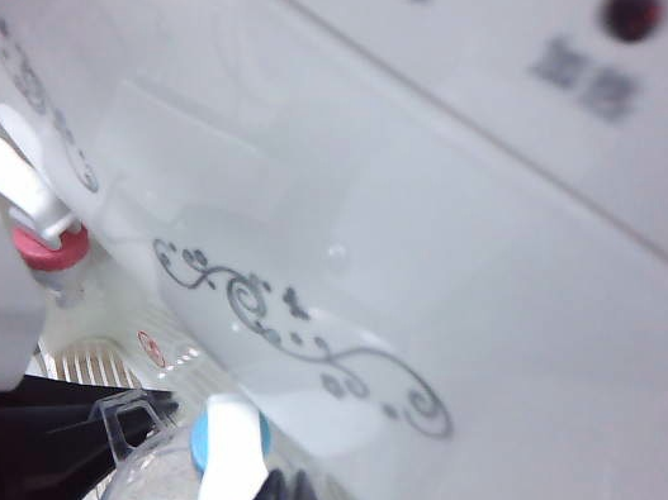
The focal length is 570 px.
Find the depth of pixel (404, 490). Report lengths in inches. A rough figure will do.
The distance between the camera and pixel (404, 490) comes out to 5 inches.

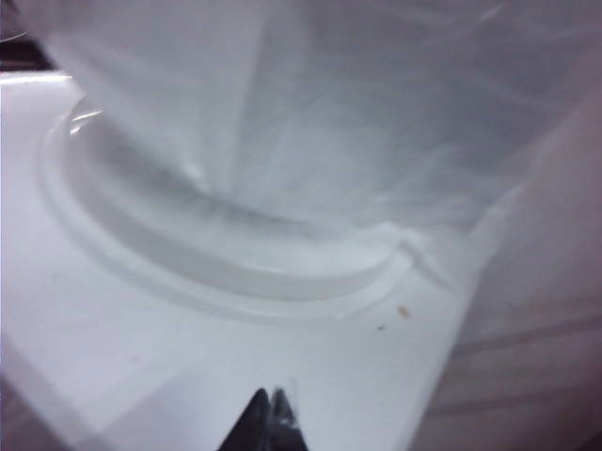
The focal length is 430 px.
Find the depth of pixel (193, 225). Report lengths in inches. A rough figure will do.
The distance between the camera and pixel (193, 225) comes out to 7 inches.

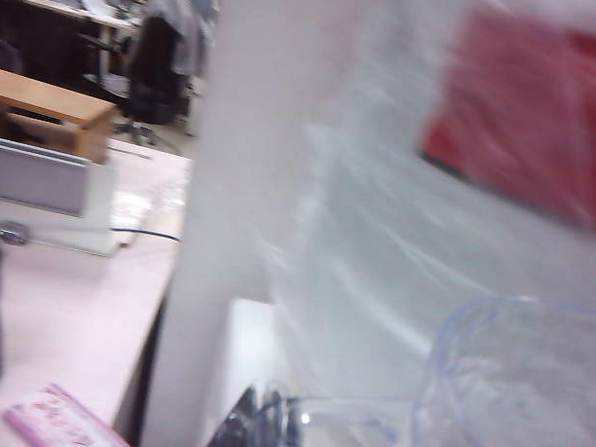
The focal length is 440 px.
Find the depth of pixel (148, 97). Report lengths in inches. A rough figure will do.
The distance between the camera and pixel (148, 97) comes out to 125 inches.

